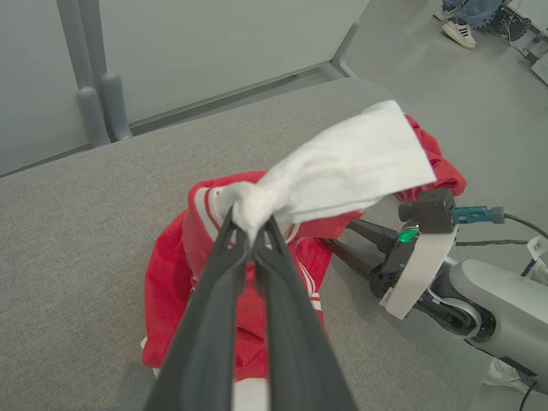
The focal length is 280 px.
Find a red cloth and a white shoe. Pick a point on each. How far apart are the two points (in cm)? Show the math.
Red cloth: at (449, 178), depth ≈ 39.8 cm
White shoe: at (457, 30), depth ≈ 185.2 cm
Offset in the image plane ≈ 165.2 cm
Depth offset = 185.2 - 39.8 = 145.4 cm
Distance = √(offset in the image plane² + depth offset²) = √(165.2² + 145.4²) = 220.1 cm
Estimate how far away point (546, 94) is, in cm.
191.0
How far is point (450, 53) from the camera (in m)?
1.748
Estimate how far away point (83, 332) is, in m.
0.231
